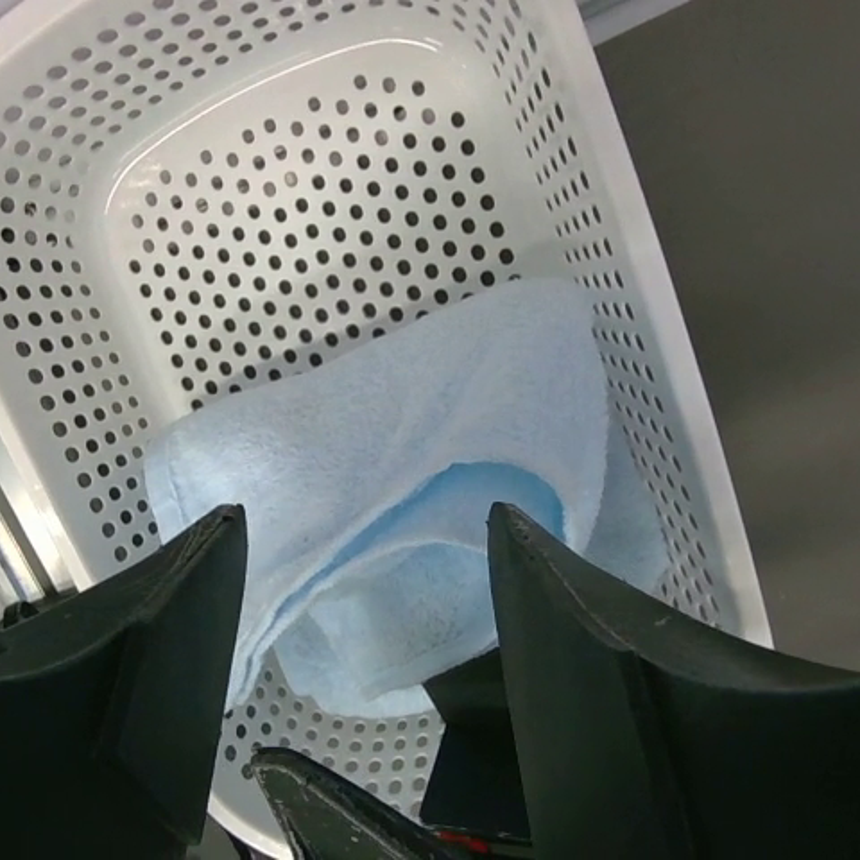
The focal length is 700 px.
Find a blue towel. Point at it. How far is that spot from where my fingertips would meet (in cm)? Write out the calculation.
Where the fingertips would meet: at (364, 521), depth ≈ 14.9 cm
Blue towel: at (369, 464), depth ≈ 22.8 cm
Forward = object depth − fingertip depth = 22.8 − 14.9 = 7.9 cm
Right of the fingertips ≈ 0.2 cm
Down from the fingertips ≈ -0.8 cm
Total distance = √(forward² + right² + down²) = √(7.9² + 0.2² + (-0.8)²) = 7.9 cm
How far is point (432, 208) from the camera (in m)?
0.29
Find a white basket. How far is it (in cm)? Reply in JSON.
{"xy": [181, 201], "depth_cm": 31.6}
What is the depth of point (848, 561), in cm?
31.5
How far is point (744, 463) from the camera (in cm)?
31.1
